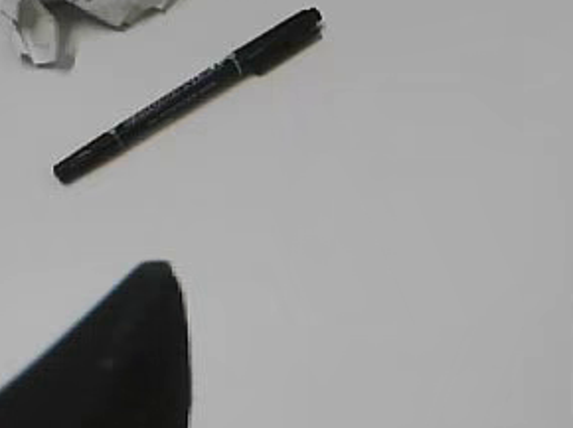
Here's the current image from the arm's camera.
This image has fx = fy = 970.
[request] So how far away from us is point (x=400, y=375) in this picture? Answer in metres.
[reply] 0.358 m
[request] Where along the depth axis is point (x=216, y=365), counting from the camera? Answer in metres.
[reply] 0.364 m
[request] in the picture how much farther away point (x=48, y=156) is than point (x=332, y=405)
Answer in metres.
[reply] 0.065 m
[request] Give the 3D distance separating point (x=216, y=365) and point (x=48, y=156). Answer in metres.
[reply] 0.121 m
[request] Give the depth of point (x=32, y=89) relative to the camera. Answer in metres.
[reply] 0.439 m
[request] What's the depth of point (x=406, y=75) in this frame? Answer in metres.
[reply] 0.435 m
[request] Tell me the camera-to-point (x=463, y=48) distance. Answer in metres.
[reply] 0.443 m
